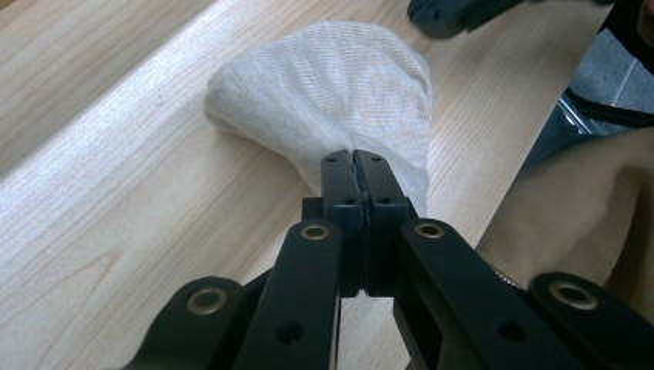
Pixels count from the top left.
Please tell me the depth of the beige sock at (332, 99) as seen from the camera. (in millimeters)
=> 102 millimeters
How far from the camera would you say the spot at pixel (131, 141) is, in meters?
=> 0.128 meters
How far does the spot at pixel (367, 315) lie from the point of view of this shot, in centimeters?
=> 14.7 centimeters
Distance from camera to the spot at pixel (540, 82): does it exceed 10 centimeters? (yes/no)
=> Yes
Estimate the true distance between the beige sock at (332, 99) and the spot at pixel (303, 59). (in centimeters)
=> 1.4 centimeters
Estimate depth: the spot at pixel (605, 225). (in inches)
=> 8.0 inches
